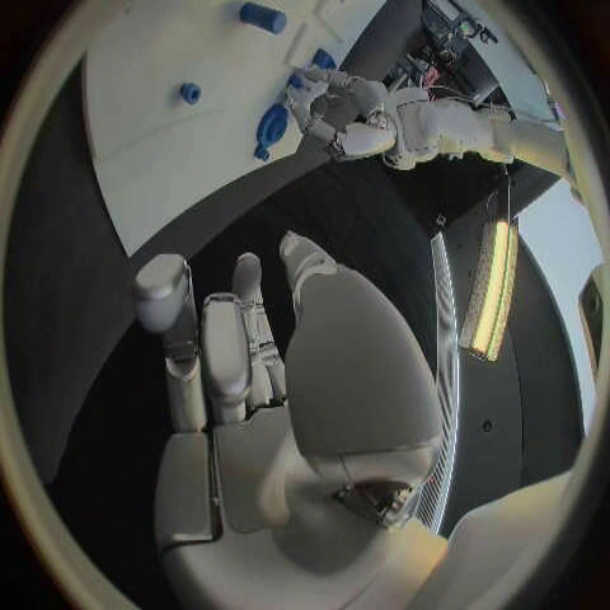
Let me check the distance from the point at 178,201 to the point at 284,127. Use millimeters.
approx. 188 mm
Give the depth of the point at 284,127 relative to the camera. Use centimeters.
approx. 22.1 cm
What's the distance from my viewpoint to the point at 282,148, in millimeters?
approx. 307 mm
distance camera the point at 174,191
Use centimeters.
approx. 15.2 cm
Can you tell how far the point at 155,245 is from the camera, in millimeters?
approx. 176 mm
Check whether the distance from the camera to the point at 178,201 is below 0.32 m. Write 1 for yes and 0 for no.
1
